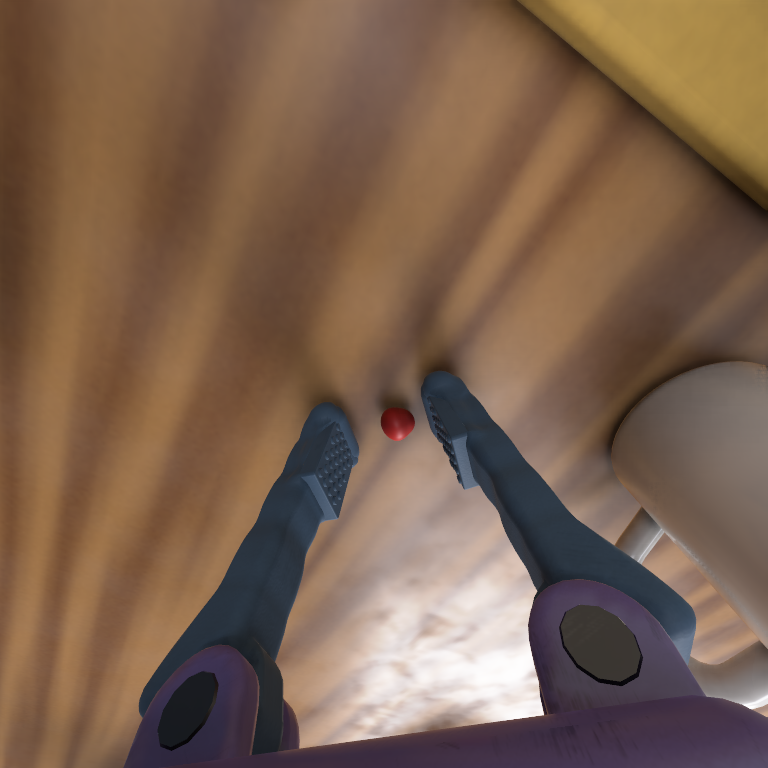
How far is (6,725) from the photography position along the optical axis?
0.275 metres

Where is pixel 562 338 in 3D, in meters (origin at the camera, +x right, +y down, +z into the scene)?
(0.069, -0.018, 0.124)

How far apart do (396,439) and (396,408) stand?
0.041 feet

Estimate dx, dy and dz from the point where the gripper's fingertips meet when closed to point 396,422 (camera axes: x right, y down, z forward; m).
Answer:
(0.003, 0.001, -0.009)

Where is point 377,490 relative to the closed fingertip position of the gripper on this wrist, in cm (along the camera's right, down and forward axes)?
(-0.5, 3.8, 2.3)

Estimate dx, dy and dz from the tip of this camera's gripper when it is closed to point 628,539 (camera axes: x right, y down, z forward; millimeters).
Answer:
(107, 55, 8)

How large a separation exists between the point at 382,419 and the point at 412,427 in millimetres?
13

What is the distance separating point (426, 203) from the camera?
10.3 centimetres

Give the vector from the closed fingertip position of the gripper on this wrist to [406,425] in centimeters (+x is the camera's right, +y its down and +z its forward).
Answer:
(0.7, 0.2, -0.7)

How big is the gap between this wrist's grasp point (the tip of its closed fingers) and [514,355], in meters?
0.056

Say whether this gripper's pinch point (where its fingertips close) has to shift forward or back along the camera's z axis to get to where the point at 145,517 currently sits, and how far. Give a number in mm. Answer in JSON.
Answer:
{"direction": "forward", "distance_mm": 30}

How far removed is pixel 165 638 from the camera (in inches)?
8.50

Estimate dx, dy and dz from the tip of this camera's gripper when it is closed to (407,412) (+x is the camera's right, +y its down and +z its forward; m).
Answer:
(0.008, -0.003, -0.005)

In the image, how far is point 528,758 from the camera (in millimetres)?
30

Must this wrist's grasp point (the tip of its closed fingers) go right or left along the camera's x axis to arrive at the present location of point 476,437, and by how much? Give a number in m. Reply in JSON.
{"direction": "right", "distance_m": 0.025}

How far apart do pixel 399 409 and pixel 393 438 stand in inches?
0.47

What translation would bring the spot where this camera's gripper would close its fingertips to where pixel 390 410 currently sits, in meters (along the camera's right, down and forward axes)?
(0.001, -0.004, -0.005)

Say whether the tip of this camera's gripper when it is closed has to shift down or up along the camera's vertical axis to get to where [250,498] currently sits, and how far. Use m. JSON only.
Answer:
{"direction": "down", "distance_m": 0.042}

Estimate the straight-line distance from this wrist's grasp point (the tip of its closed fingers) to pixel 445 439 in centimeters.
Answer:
3.7

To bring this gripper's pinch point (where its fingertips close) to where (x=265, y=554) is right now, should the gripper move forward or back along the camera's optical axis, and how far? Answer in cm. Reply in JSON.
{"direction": "back", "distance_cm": 5.6}
